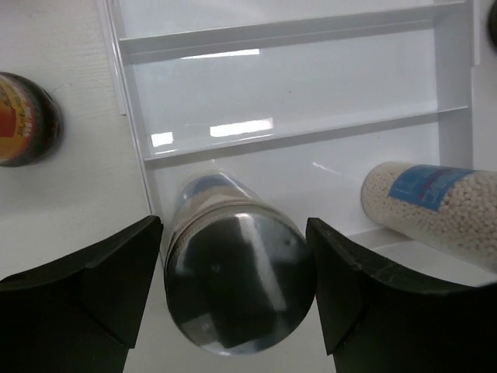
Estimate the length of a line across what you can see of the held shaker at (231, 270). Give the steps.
Physical size ≈ 5.5 cm
Opposite edges: (185, 336), (275, 209)
Apparent size = sqrt((275 - 185)^2 + (336 - 209)^2) = 156 px
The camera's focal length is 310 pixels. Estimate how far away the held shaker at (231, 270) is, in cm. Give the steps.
Depth = focal length * physical size / apparent size = 310 * 5.5 / 156 = 10.9 cm
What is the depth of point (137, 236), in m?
0.120
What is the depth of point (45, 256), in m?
0.248
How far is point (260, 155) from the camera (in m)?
0.255
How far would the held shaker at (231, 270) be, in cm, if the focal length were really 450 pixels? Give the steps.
Depth = focal length * physical size / apparent size = 450 * 5.5 / 156 = 15.9 cm
